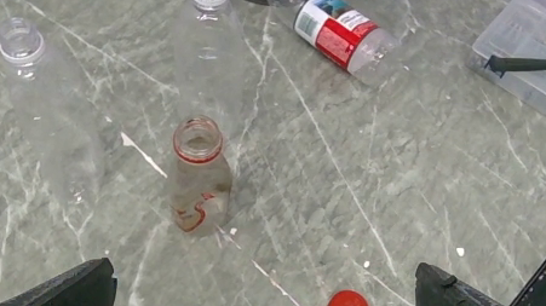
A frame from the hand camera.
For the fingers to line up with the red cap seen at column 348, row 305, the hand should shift 2.6 inches to the right.
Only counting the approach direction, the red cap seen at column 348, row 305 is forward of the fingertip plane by 6.8 inches.
